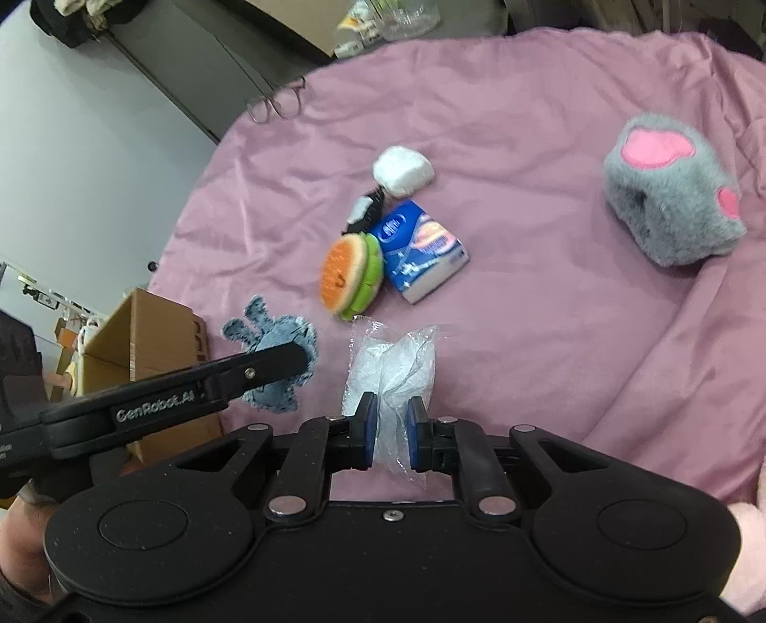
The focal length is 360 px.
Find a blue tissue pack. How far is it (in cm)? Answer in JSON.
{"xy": [421, 254], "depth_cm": 23.6}
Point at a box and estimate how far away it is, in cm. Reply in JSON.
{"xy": [152, 336], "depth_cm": 27.3}
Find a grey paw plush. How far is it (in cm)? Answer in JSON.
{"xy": [669, 187], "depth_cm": 13.5}
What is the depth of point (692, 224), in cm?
13.3
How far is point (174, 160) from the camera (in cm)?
124.2
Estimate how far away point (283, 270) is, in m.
0.33
